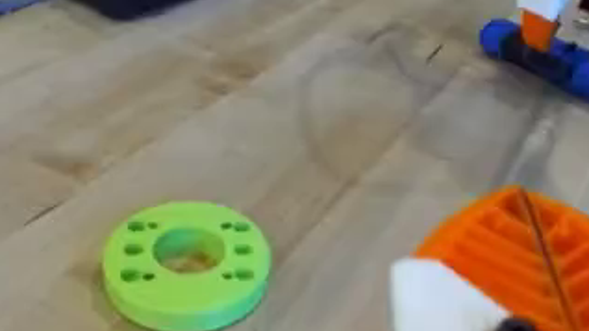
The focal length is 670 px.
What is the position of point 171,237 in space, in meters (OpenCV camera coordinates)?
(-0.068, 0.041, 0.387)

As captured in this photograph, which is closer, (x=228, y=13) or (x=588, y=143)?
(x=588, y=143)

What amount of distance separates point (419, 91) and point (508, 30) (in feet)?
0.433

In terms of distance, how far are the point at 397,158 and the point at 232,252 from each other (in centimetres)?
17.9

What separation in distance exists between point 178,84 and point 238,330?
259 millimetres

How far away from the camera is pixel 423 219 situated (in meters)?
0.450

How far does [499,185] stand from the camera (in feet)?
1.613

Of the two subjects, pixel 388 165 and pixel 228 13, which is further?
pixel 228 13

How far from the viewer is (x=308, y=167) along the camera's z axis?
483 mm

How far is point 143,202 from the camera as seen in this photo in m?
0.433

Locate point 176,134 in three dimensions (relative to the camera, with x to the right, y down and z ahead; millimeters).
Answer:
(-84, -23, 499)

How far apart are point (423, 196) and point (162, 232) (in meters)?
0.186

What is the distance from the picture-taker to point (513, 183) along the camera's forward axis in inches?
19.51

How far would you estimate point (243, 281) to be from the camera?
1.175ft

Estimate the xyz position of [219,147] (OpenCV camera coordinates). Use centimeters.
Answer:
(-5.3, -1.3, 49.2)

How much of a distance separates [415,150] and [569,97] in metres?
0.207

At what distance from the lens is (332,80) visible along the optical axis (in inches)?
23.41

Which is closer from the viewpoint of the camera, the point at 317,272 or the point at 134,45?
the point at 317,272

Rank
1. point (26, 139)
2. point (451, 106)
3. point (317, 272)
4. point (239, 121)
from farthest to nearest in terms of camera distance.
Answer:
point (451, 106), point (239, 121), point (26, 139), point (317, 272)

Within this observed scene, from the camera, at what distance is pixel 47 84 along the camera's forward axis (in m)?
0.533

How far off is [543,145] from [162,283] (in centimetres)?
34.8

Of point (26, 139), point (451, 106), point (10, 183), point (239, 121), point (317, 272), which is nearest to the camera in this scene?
point (317, 272)

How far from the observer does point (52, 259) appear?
38.5cm
